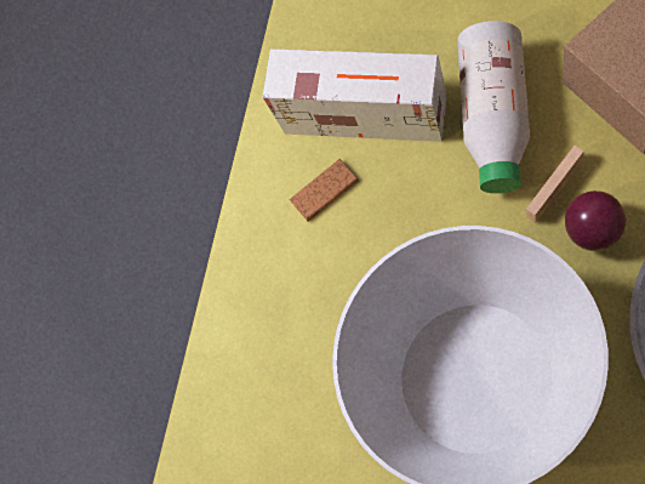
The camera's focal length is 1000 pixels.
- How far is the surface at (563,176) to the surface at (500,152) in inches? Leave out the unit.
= 2.0
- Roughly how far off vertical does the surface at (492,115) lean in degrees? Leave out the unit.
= 87
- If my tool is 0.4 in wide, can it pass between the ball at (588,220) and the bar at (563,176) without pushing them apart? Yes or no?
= Yes.
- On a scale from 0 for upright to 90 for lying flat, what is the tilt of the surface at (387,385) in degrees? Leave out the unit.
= 27
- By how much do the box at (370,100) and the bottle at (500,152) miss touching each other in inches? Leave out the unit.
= 0.5
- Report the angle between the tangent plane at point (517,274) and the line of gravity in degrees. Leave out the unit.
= 24
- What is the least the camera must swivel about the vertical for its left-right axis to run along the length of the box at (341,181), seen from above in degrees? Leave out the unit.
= 38
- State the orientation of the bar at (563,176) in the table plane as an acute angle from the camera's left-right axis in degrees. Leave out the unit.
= 51
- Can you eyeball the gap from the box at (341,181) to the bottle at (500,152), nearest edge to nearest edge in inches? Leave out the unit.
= 3.4
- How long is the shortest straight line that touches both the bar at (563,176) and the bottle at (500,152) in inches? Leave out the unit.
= 0.5
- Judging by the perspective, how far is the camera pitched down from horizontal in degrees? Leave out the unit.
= 68
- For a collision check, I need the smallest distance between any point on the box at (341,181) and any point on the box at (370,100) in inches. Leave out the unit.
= 0.8
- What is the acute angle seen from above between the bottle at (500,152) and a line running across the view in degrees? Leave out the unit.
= 89
